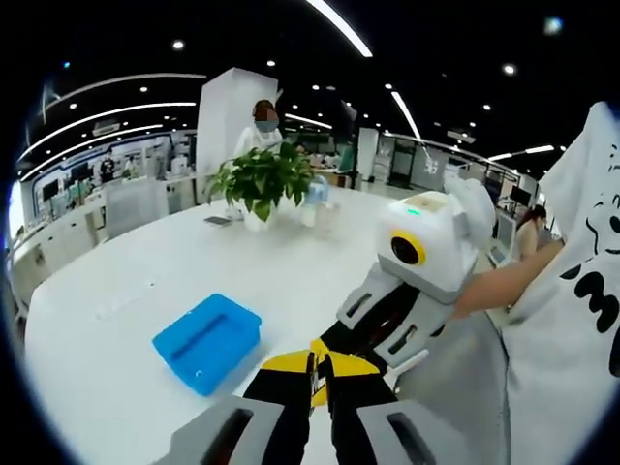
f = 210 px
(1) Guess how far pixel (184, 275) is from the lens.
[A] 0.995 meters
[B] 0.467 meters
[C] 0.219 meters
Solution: B
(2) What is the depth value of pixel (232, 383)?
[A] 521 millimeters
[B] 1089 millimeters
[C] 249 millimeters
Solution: C
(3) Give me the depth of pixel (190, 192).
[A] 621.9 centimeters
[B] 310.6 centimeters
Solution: B
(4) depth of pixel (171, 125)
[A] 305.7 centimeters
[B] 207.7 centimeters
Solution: A
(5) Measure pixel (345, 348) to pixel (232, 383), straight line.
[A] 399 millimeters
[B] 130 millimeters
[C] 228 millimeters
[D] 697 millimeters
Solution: C
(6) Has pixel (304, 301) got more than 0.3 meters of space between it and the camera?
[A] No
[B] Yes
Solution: B
